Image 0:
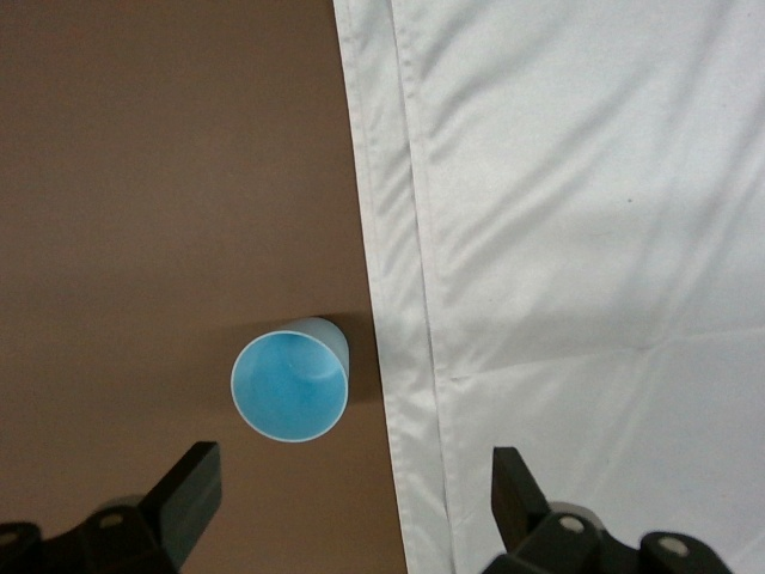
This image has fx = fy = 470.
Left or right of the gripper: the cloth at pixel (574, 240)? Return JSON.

{"answer": "right"}

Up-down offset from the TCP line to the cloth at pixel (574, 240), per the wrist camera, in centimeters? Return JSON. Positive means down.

{"down_cm": -8.5}

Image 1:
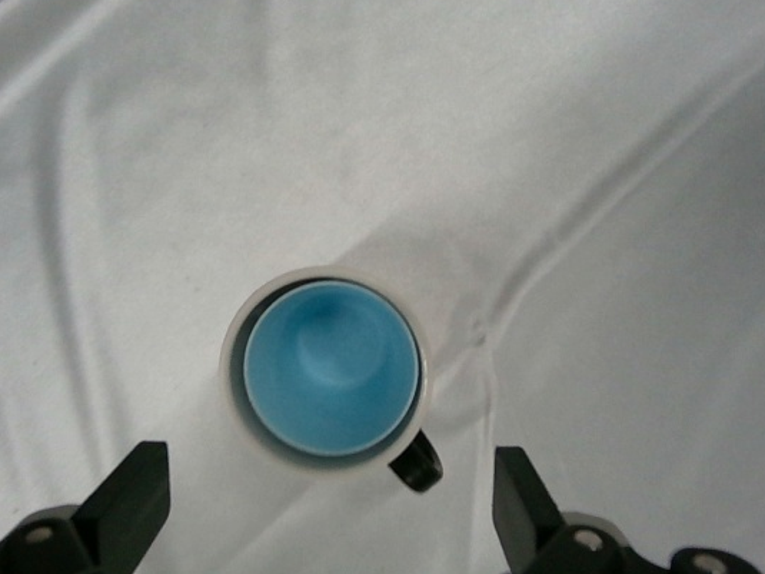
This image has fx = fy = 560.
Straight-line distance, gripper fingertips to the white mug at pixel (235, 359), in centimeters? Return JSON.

{"answer_cm": 9.6}

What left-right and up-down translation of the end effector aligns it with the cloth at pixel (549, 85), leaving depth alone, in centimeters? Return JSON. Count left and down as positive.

{"left_cm": -11.7, "down_cm": -15.2}

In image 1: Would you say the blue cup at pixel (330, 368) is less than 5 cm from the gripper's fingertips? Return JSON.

{"answer": false}

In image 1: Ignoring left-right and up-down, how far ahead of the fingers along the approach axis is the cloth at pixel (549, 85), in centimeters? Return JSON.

{"answer_cm": 17.5}

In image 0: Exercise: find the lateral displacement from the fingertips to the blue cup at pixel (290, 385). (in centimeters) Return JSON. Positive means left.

{"left_cm": 6.6}

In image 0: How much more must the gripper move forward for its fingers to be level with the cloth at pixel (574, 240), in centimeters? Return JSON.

{"answer_cm": 19.7}

